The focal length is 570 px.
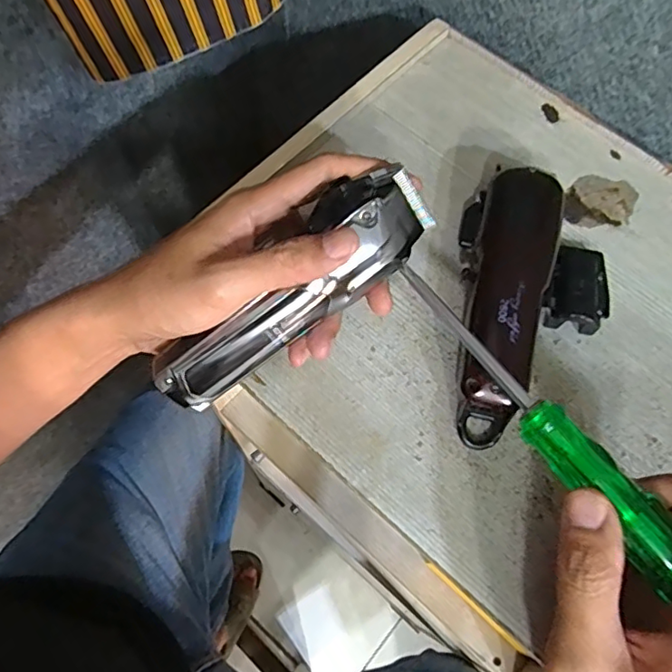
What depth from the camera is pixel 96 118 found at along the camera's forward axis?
0.559m

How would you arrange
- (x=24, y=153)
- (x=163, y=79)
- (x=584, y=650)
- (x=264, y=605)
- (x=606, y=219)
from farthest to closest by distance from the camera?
(x=264, y=605), (x=163, y=79), (x=24, y=153), (x=606, y=219), (x=584, y=650)

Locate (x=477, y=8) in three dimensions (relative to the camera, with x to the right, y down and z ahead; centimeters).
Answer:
(10.9, -25.3, 44.0)

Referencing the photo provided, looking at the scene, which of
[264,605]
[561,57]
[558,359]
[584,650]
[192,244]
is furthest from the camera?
[264,605]

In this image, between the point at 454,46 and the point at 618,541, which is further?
the point at 454,46

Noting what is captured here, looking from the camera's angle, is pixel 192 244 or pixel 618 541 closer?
pixel 618 541

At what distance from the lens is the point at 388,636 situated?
108.8 cm

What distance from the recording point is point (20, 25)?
44.3 centimetres

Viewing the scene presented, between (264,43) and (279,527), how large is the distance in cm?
88.8

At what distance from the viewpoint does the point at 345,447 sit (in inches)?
12.45

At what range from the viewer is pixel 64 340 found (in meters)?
0.305

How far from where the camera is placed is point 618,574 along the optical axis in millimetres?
223

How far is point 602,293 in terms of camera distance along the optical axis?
1.117 feet

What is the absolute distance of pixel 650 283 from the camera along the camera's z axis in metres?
0.357

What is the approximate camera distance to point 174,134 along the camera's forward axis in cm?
66.1

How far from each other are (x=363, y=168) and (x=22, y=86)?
34.9 centimetres

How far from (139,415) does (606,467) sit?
55.5 centimetres

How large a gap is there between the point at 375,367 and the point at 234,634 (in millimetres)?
773

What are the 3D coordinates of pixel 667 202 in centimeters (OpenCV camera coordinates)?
(22.0, -8.9, 37.8)

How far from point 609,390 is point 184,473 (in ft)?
1.557

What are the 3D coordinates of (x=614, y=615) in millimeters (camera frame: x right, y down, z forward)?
(108, 109, 221)

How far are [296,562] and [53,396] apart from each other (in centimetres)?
90.8

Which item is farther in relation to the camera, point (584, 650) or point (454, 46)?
point (454, 46)
